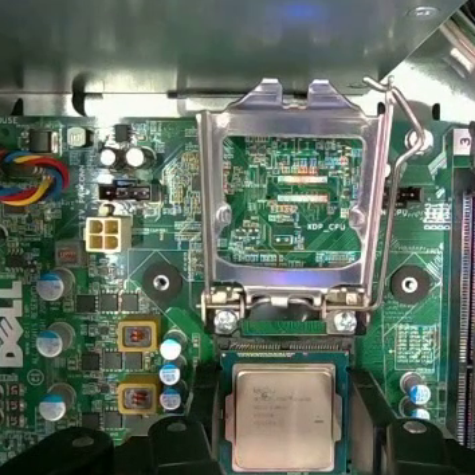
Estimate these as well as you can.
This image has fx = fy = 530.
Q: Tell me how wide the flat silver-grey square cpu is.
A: 29 mm
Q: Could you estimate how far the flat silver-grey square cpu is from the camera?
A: 156 mm
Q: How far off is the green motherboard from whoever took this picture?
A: 160 mm
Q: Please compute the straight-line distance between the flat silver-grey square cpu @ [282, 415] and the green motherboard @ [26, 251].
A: 91 mm
